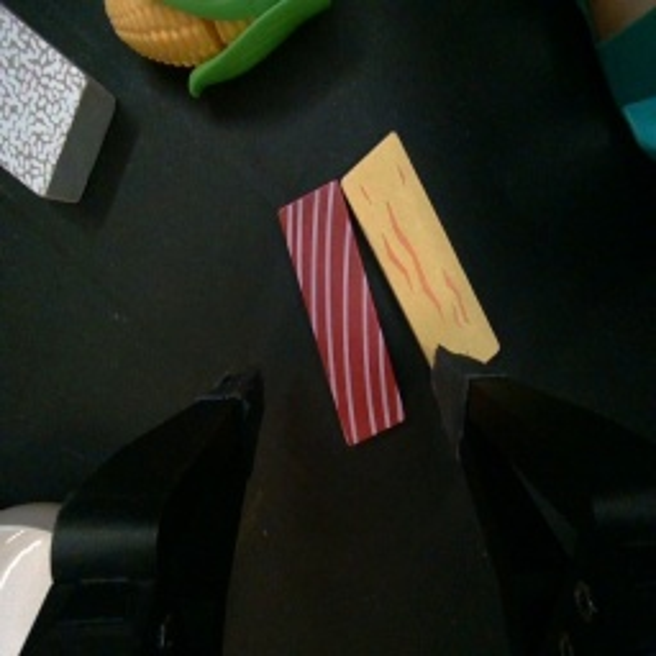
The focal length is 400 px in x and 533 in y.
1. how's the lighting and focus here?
Dim, slightly soft focus
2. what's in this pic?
A black two-fingered gripper over a dark surface with a red striped strip and a yellow strip with orange marks, plus toy corn, a speckled block, and parts of a white and a teal object at the edges.
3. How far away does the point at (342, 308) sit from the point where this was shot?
16.1 cm
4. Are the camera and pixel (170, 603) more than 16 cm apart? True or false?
false
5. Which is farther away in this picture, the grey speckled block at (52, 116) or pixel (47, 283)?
pixel (47, 283)
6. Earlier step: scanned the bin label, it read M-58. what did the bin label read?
M-58
